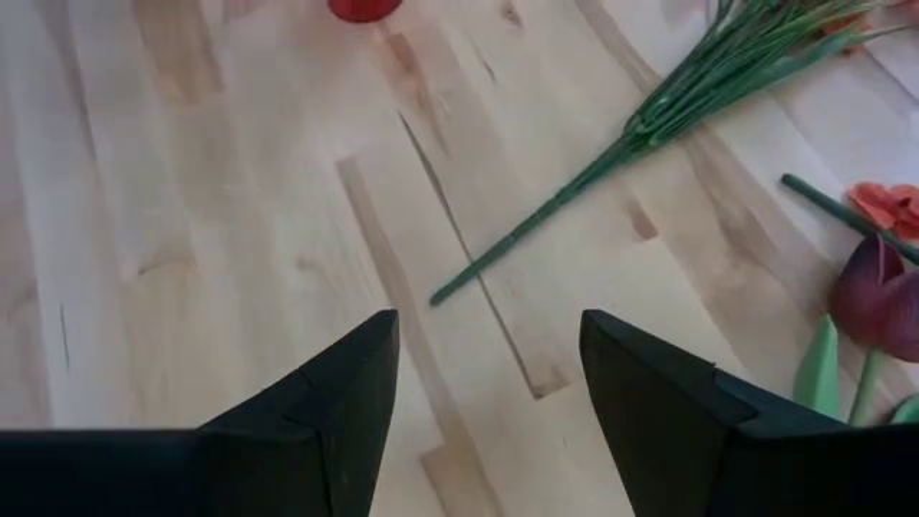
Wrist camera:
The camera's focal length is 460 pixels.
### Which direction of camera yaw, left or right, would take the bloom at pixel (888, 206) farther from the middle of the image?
left

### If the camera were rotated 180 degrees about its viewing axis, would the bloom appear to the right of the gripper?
no

